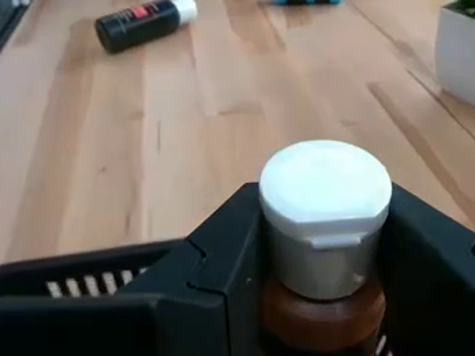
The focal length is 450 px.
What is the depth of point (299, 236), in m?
0.084
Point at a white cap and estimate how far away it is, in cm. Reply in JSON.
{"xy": [324, 216], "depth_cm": 8.3}
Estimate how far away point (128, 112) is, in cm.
34.5
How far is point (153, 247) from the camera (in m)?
0.170
